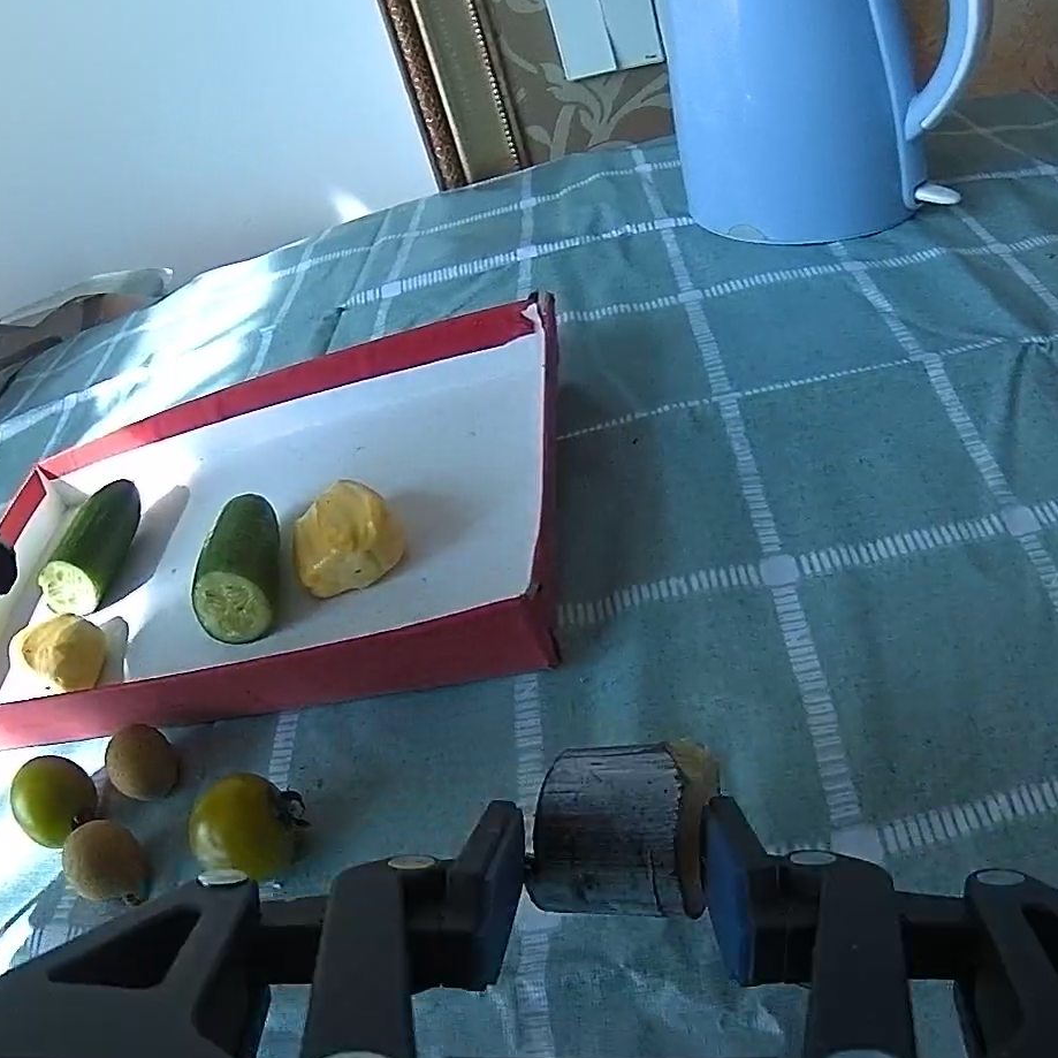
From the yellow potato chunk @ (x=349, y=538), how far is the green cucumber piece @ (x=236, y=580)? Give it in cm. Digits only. 4.6
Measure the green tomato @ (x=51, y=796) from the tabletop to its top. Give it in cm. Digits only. 2.9
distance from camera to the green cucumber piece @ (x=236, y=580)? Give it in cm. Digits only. 30.2
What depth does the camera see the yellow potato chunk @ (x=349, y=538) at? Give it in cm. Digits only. 31.1
